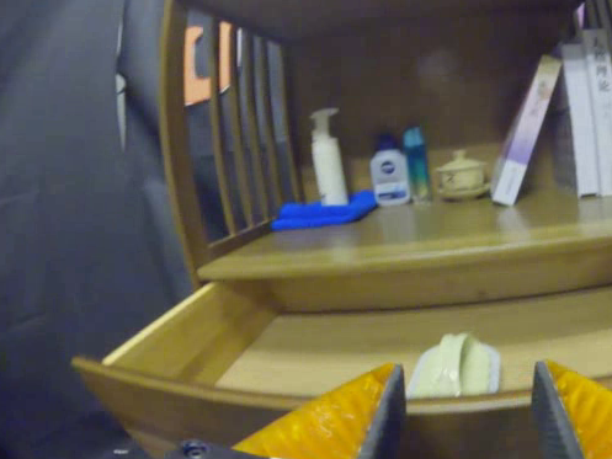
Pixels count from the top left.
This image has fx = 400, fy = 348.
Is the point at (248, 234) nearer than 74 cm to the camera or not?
yes
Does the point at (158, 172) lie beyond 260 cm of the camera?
no
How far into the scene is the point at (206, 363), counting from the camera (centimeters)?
38.6 cm
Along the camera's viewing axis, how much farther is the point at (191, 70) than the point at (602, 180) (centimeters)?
70.5 cm
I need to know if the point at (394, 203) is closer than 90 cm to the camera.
yes
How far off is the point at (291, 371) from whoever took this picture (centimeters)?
39.0 cm
